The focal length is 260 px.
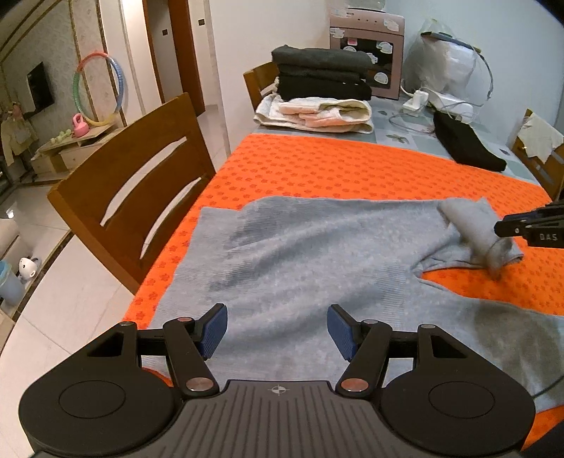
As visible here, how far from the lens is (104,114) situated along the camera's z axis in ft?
7.23

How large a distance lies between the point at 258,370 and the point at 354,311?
0.344ft

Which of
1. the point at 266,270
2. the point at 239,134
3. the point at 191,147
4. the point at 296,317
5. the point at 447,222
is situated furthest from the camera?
the point at 239,134

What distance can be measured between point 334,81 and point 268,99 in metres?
0.17

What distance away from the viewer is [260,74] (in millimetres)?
720

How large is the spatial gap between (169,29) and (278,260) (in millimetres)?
3794

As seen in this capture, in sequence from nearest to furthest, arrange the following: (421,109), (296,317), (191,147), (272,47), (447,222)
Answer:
(296,317)
(447,222)
(191,147)
(421,109)
(272,47)

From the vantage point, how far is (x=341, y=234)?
0.32m

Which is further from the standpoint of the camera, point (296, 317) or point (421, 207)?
point (421, 207)

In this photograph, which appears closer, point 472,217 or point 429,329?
point 429,329

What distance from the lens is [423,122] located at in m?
0.65

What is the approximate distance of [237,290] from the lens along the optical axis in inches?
10.45

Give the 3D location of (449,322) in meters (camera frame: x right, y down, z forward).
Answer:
(0.173, 0.079, 0.220)

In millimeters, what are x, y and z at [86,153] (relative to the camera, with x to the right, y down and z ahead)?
(-2093, -1002, 2193)

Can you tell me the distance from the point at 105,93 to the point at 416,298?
314.0 cm

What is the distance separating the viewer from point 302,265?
0.944 ft

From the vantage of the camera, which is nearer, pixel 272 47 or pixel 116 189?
pixel 116 189

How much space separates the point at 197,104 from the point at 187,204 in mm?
3261

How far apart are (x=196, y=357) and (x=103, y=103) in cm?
319.4

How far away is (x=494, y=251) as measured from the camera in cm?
24.4

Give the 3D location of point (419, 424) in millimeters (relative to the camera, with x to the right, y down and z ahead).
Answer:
(31, 39, 42)

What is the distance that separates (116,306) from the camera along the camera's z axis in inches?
47.62

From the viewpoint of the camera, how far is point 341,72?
1.741 feet
